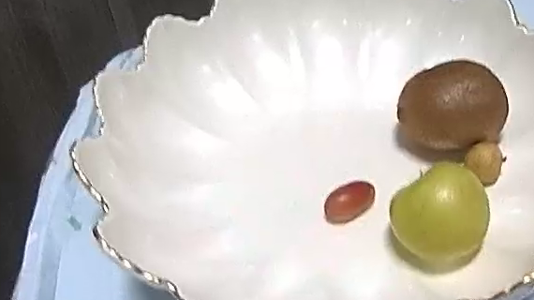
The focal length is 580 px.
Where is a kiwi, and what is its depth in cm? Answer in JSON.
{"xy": [454, 106], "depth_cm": 31.1}
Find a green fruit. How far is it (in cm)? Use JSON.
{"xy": [439, 216], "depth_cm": 26.1}
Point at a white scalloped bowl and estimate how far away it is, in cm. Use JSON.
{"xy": [262, 106], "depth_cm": 37.8}
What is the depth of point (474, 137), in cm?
31.6
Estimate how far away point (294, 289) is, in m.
0.27
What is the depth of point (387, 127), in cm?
36.4
